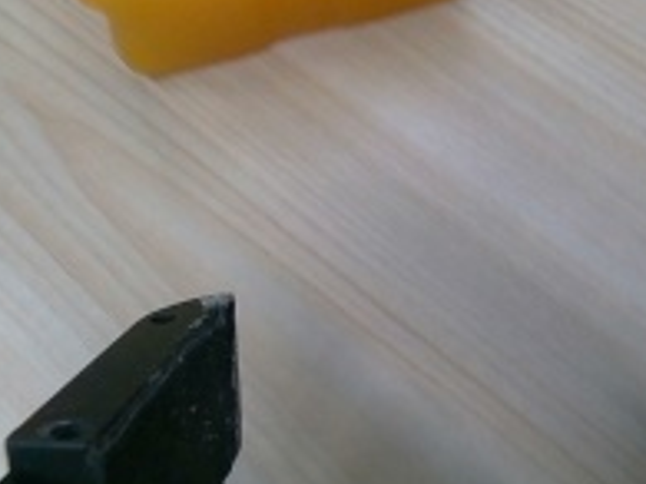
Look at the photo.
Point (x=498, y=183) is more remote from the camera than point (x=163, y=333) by 4.9 centimetres.
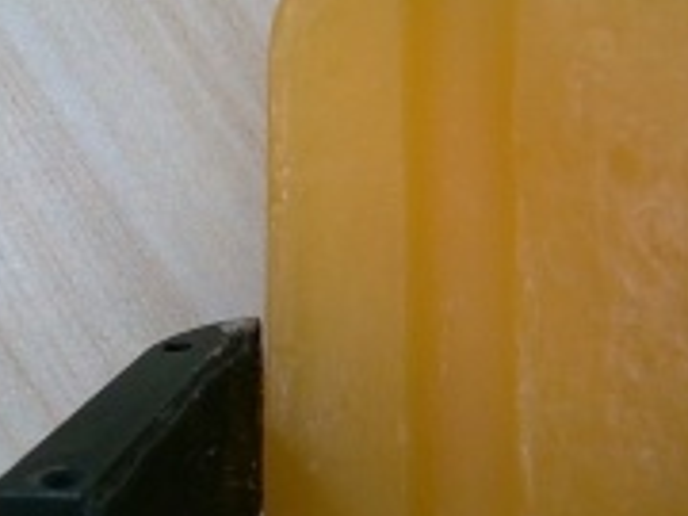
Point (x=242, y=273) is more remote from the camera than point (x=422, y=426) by 4.2 centimetres.
